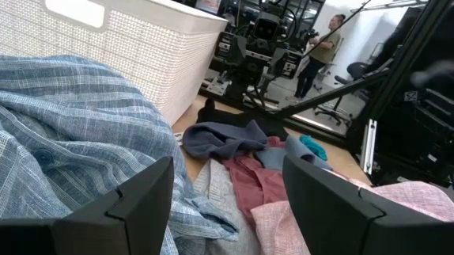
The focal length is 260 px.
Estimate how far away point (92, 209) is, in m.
0.063
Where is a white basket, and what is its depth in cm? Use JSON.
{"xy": [150, 36], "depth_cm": 30.5}
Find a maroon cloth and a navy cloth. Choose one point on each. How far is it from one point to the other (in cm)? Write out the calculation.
Maroon cloth: at (258, 181), depth ≈ 39.7 cm
Navy cloth: at (217, 140), depth ≈ 45.2 cm
Offset in the image plane ≈ 8.4 cm
Depth offset = 45.2 − 39.7 = 5.5 cm
Straight-line distance = √(offset in the image plane² + depth offset²) = √(8.4² + 5.5²) = 10.0 cm
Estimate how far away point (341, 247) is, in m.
0.068
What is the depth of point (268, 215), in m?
0.285
